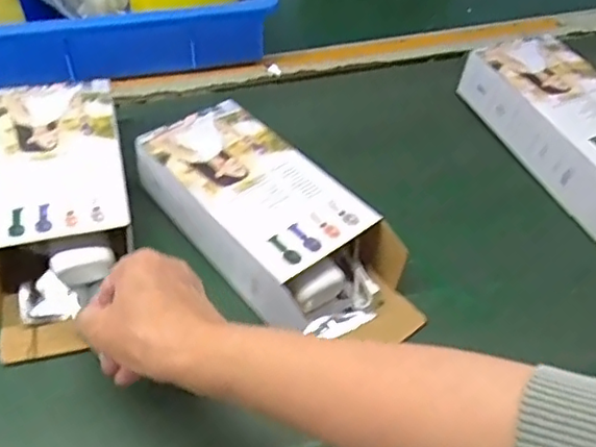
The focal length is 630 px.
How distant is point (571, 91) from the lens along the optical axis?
1.918 ft

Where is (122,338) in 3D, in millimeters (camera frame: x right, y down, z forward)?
(-94, 61, 335)

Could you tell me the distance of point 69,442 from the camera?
0.459 meters

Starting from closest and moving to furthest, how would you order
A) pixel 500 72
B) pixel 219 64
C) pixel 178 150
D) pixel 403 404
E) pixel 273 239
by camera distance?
pixel 403 404 < pixel 273 239 < pixel 178 150 < pixel 500 72 < pixel 219 64

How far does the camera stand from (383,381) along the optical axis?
277 mm

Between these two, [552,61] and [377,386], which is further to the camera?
[552,61]

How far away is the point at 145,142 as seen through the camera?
511mm

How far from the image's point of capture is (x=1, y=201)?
46.7 cm

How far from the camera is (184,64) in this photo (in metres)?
0.652

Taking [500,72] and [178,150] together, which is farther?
[500,72]

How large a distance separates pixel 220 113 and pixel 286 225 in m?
0.145

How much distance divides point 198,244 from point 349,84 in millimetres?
264

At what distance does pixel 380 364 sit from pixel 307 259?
0.166 metres

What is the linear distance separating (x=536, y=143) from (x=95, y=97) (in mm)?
395

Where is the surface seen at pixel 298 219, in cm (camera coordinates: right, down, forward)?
(0.0, -0.3, 46.9)

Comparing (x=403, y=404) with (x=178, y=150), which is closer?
(x=403, y=404)

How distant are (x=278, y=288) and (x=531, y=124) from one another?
29.7cm

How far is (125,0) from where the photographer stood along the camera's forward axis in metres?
0.738

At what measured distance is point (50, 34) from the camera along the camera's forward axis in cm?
60.3

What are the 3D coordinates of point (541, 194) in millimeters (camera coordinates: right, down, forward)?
(218, -26, 572)

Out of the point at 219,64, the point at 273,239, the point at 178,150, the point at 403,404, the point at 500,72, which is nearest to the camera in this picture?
the point at 403,404

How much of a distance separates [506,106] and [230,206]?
0.294 meters

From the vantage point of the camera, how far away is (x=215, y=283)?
1.616 ft
